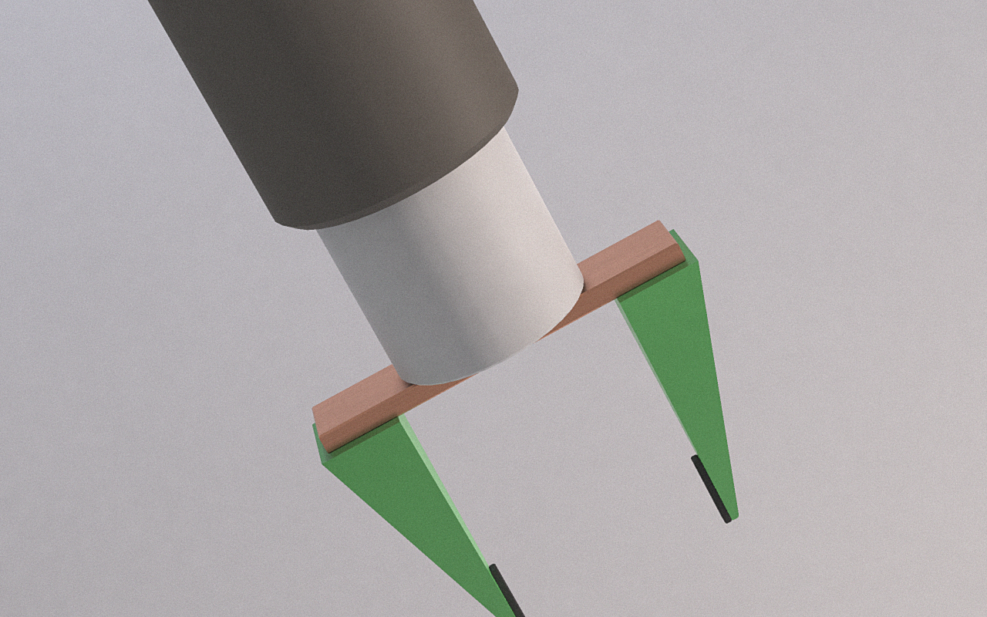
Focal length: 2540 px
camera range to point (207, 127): 129.4 cm
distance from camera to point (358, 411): 68.4 cm
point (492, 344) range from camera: 66.3 cm
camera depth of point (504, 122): 65.4 cm
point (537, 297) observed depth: 66.5 cm
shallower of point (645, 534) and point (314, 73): Point (314, 73)
